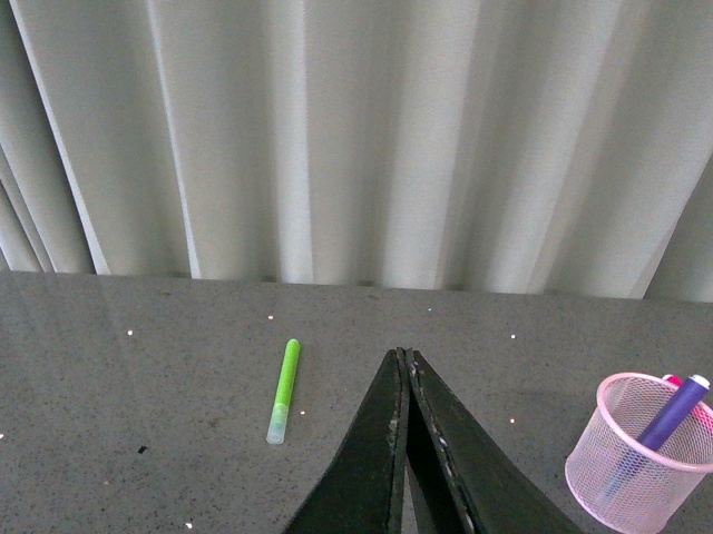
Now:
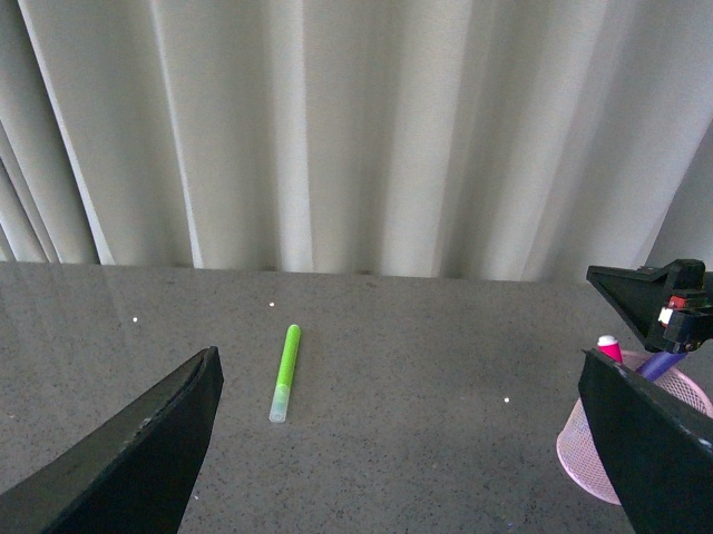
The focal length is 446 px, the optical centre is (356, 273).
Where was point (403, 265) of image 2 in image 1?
[406, 277]
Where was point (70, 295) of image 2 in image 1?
[64, 306]
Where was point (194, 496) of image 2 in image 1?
[187, 524]
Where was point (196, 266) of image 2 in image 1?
[194, 276]
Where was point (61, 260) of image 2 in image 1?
[56, 270]
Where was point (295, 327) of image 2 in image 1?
[295, 342]
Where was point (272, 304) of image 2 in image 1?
[271, 317]
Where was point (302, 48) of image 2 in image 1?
[303, 55]
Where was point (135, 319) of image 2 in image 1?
[130, 332]
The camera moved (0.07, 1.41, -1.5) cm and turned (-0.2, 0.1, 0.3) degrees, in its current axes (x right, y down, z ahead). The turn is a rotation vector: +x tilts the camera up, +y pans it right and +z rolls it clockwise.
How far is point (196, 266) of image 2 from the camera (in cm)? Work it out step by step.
In image 1: (194, 276)
Lens distortion: small
Corrected for the turn = (194, 276) rotated by (0.2, -0.1, -0.3) degrees = (193, 275)
Shift in y = 275 - 266 = 9 px, too small to triangulate
Estimated depth ~ 65.2 cm
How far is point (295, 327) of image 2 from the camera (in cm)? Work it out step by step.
In image 1: (295, 342)
Lens distortion: small
Corrected for the turn = (295, 342) rotated by (0.2, -0.1, -0.3) degrees = (295, 341)
Shift in y = 341 - 327 = 14 px
Pixels from centre = 341 - 273 = 68 px
Depth = (focal length * move down - pixels from centre * move ahead) / shift = (446 * 1.41 - 68 * (-1.5)) / 14 = (628.86 - (-102)) / 14 = 730.86 / 14 = 52.2 cm
